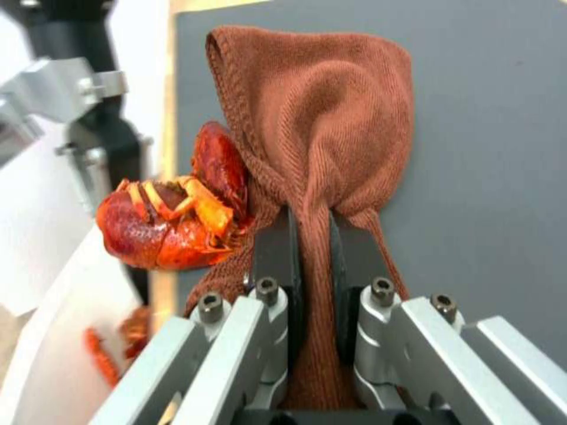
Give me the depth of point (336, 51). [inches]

Point (336, 51) sits about 6.4 in away.

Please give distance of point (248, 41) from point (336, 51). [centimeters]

It's about 5.1 cm.

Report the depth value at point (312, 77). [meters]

It's 0.137 m away.

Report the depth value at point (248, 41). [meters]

0.143 m.

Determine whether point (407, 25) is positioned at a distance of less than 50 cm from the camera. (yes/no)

Yes

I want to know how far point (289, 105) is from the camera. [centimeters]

Roughly 13.1 cm from the viewpoint.

